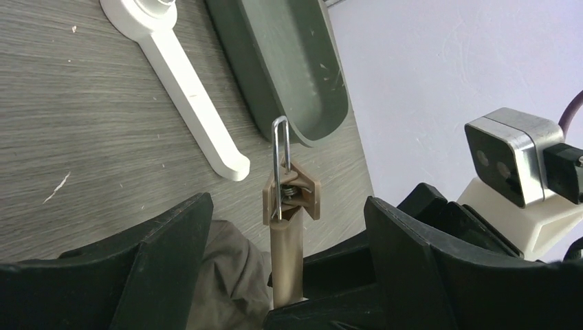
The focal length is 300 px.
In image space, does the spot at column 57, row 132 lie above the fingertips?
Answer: Yes
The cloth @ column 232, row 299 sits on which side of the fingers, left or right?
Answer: Left
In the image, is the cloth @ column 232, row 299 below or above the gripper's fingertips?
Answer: Below
